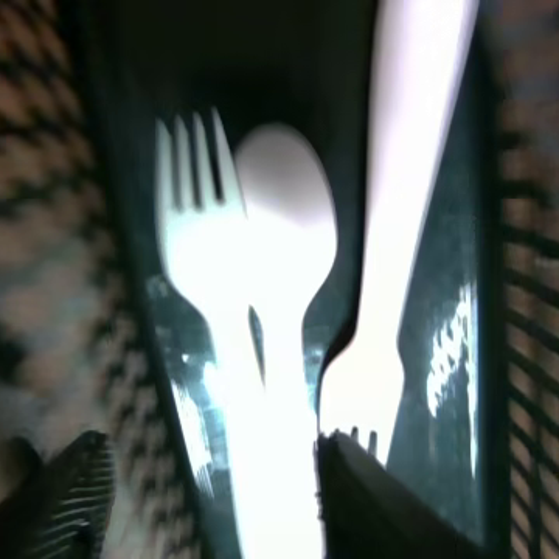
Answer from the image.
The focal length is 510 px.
(1) Pushing the white plastic utensil at pixel (424, 25) from its left side in the image, would it travel toward the edge or the middle of the photo?
Solution: The edge.
(2) Is it false or true that the white plastic utensil at pixel (424, 25) lies on the side of the white fork at pixel (199, 227) opposite the left?
Solution: True.
